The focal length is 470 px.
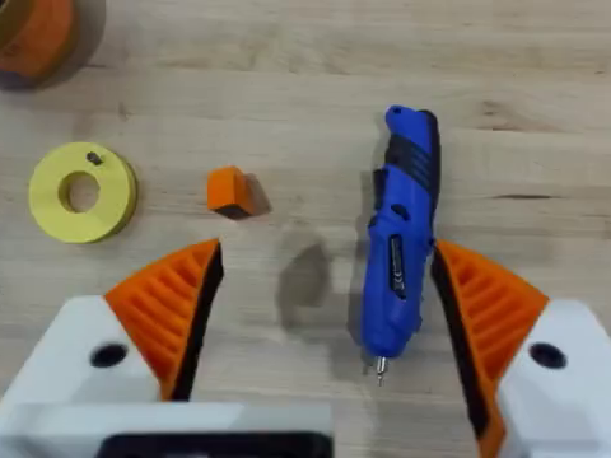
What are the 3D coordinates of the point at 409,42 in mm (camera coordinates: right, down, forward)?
(97, -174, 429)

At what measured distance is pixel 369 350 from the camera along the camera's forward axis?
14.84 inches

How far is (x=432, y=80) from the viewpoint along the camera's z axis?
0.426m

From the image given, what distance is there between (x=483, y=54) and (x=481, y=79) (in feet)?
0.081

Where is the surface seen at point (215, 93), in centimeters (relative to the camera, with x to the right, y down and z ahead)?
(-8.3, -12.6, 43.2)

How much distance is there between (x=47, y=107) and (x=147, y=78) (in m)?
0.096

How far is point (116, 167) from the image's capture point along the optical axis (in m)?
0.413

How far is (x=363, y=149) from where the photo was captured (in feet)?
1.389

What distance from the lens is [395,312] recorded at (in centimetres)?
36.9

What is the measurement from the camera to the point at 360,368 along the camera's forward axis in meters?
0.411

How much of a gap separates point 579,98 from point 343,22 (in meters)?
0.230

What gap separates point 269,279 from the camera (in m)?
0.418

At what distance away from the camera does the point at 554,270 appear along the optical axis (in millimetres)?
410

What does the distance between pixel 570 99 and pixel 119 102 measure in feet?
1.370

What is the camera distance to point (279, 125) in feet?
1.403

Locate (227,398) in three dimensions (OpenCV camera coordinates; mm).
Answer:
(-69, 150, 413)

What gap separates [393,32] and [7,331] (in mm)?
447

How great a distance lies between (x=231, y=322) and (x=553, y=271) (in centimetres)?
29.0
